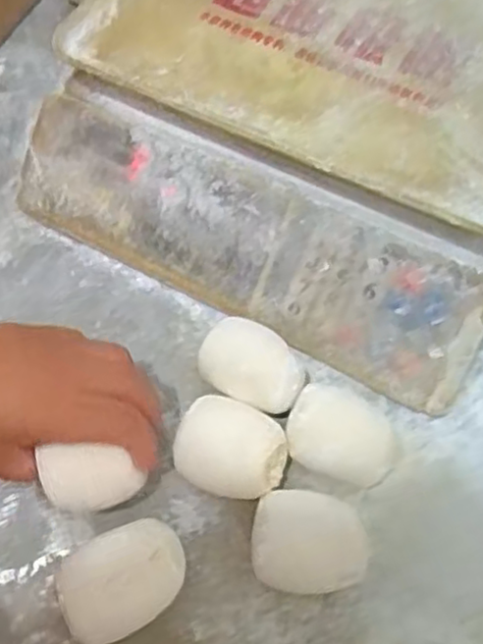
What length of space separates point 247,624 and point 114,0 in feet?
1.368

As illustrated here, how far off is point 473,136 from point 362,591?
0.896 ft

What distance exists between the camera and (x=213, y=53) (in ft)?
1.454

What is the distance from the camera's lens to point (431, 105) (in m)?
0.419

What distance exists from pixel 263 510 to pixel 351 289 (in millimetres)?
142

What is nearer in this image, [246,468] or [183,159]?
[246,468]

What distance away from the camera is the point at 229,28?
45.1cm

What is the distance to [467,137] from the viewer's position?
16.06 inches

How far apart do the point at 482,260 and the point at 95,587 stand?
277 millimetres

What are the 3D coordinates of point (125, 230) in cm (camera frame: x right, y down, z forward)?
(-8.2, -6.5, 46.2)

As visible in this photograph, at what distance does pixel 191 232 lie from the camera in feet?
1.462

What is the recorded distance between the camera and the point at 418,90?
16.69 inches

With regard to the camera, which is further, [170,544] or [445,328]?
[445,328]

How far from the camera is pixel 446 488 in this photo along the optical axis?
417 mm

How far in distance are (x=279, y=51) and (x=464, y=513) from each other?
31.4cm

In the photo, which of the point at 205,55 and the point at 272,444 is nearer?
the point at 272,444

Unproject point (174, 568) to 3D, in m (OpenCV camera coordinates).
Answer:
(-0.036, 0.128, 0.366)

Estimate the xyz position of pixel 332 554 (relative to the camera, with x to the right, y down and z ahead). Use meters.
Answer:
(0.047, 0.120, 0.367)

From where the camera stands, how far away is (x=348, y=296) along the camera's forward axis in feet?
1.384

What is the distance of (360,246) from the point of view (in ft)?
1.346

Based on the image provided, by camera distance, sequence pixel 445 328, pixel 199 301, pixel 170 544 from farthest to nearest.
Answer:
pixel 199 301
pixel 445 328
pixel 170 544

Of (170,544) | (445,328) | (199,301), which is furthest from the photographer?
(199,301)

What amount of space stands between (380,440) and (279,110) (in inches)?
8.26
